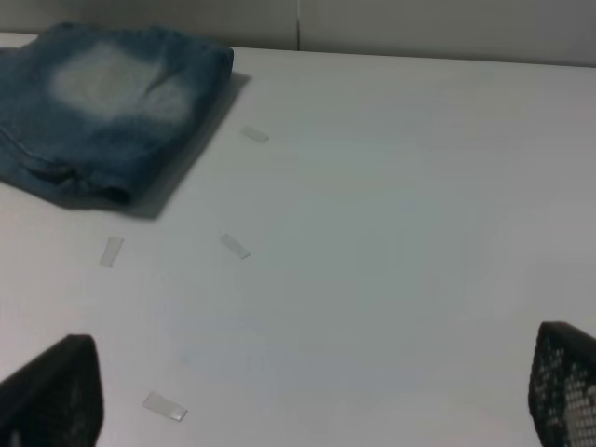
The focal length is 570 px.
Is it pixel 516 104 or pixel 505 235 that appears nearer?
pixel 505 235

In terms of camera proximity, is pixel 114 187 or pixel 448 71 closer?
pixel 114 187

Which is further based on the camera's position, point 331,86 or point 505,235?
point 331,86

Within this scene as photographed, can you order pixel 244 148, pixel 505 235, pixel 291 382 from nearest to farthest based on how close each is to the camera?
pixel 291 382
pixel 505 235
pixel 244 148

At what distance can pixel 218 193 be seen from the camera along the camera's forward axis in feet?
1.718

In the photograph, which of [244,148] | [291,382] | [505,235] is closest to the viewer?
[291,382]

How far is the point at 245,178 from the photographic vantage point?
536mm

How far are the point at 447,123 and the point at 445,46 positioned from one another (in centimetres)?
13.1

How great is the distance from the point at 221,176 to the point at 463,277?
9.36 inches

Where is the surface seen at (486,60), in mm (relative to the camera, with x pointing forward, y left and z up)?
(671, -219, 192)

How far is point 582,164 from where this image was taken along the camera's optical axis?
1.791 feet

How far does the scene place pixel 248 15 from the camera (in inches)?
26.52

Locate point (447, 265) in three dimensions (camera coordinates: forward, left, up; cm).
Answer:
(46.6, -12.1, -3.4)

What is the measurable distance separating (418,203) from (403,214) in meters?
0.020

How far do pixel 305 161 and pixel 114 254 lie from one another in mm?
198

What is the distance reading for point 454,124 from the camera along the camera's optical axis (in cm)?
58.7

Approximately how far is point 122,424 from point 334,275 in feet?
0.624

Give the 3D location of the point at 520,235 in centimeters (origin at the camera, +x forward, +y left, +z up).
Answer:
(48.8, -18.8, -1.0)

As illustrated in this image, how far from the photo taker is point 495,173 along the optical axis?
538 millimetres

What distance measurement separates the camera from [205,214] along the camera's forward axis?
505 millimetres

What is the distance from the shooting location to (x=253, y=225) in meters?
0.497

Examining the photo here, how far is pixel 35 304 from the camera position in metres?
0.445

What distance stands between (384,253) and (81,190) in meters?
0.270
